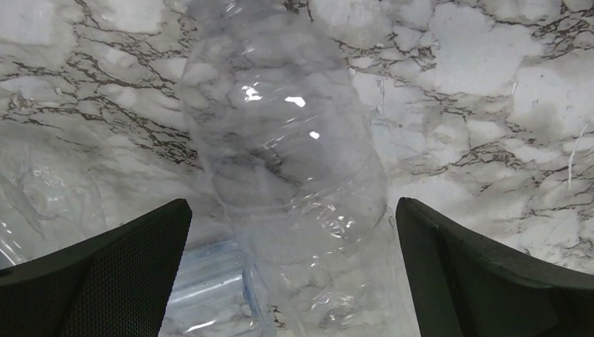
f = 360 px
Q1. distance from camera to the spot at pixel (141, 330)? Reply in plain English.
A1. 109 mm from the camera.

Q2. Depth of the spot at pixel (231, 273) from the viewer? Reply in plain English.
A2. Around 198 mm.

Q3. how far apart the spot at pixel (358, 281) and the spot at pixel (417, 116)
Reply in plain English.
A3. Somewhere around 101 mm.

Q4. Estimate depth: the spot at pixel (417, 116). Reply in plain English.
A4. 183 mm, roughly.

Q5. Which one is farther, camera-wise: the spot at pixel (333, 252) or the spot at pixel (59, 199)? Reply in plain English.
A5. The spot at pixel (333, 252) is the more distant one.

